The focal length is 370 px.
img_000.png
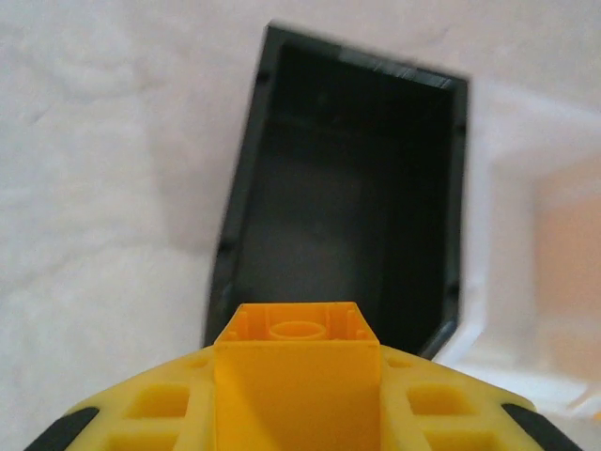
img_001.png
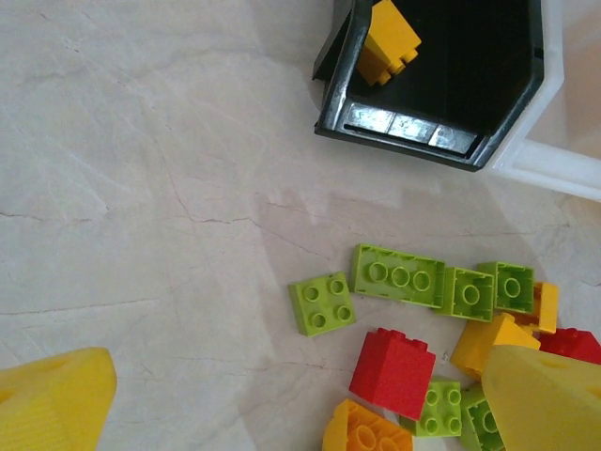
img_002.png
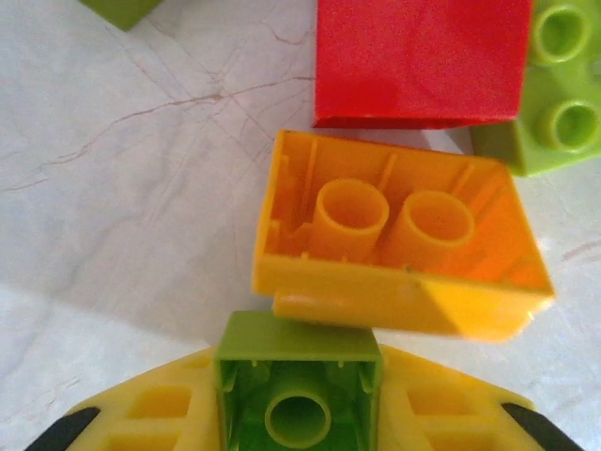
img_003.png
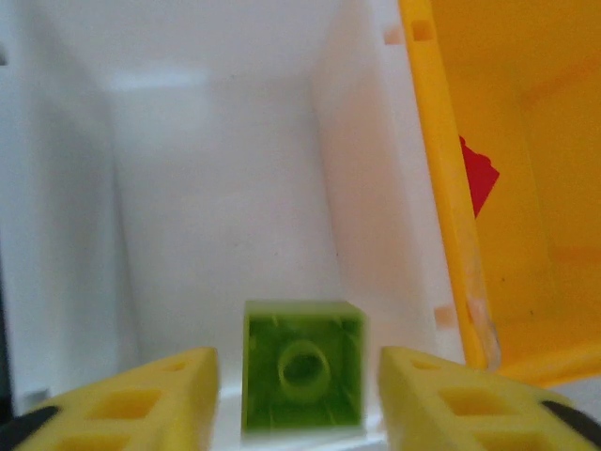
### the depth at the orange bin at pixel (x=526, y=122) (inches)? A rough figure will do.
Approx. 8 inches.

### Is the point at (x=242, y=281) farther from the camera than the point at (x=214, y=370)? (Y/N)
Y.

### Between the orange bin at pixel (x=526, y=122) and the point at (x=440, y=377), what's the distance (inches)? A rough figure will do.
Approx. 8 inches.

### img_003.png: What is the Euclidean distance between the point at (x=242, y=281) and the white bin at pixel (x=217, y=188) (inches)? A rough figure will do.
Approx. 2 inches.

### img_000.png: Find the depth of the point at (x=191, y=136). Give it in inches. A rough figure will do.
Approx. 10 inches.

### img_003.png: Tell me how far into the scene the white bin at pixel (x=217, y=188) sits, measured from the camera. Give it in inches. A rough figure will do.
Approx. 7 inches.

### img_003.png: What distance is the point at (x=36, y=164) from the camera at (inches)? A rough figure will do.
Approx. 4 inches.

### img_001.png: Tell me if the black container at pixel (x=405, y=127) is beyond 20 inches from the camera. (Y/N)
N.

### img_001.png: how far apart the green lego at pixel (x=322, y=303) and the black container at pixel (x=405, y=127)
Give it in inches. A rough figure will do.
Approx. 5 inches.

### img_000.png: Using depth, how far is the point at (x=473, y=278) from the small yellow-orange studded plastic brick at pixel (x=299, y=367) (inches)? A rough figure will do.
Approx. 6 inches.

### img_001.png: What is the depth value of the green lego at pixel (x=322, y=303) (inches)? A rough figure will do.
Approx. 9 inches.

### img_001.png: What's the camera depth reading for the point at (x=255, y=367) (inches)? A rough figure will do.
Approx. 9 inches.

